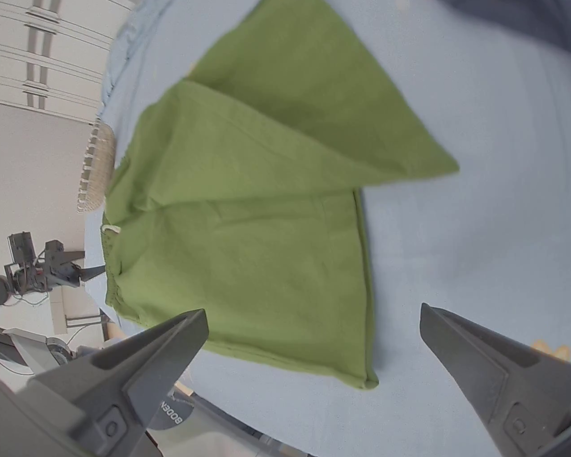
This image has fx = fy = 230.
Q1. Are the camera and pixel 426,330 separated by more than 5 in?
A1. No.

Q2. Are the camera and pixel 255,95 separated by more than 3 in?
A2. Yes.

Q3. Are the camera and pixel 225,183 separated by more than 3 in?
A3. Yes.

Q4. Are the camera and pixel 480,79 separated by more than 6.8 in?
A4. No.

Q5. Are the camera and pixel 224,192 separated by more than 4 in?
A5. Yes.

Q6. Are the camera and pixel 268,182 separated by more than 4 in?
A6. Yes.

